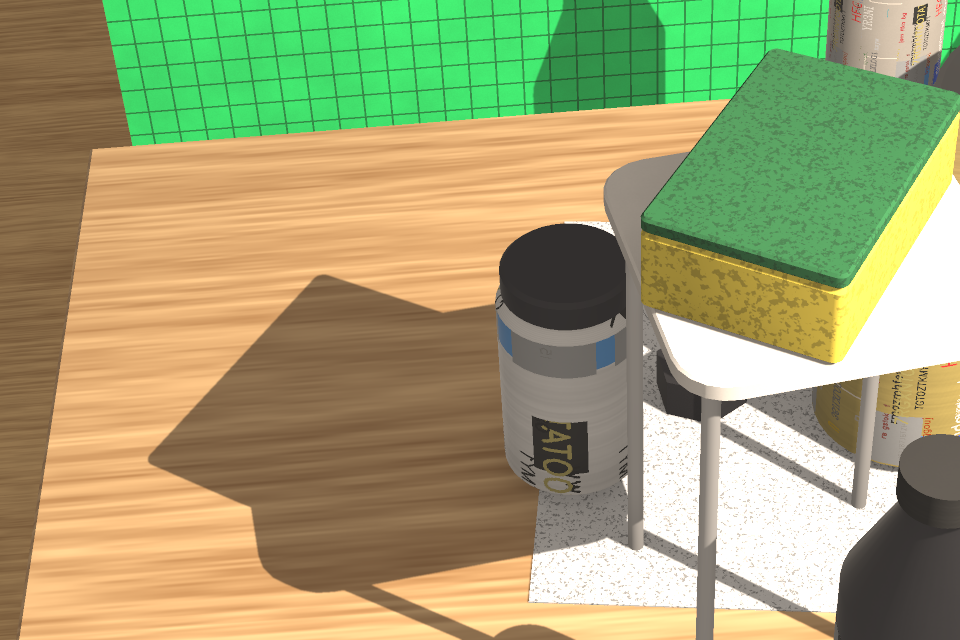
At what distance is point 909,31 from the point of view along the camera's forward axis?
101.5 cm

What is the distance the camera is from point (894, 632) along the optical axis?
2.164 feet

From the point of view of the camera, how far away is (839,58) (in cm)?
104.2

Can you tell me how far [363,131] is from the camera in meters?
1.13

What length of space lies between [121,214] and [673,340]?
48.2cm

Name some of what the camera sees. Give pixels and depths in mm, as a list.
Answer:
- sponge (799,203): 667 mm

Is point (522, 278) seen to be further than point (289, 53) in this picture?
No

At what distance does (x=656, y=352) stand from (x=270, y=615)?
236mm

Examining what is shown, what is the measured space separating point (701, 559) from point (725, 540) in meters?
0.15

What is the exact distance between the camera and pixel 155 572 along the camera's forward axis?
0.88 meters

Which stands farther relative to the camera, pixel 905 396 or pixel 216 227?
pixel 216 227

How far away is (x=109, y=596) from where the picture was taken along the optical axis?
2.863 feet

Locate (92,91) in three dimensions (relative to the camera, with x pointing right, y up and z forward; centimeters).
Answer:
(-54.2, 31.9, 279.6)

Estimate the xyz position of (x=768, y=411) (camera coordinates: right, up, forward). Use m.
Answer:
(0.135, -0.043, 0.936)

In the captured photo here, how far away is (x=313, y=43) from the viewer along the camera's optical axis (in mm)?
1302

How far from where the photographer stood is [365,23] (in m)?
1.29

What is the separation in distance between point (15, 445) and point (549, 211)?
134.2cm
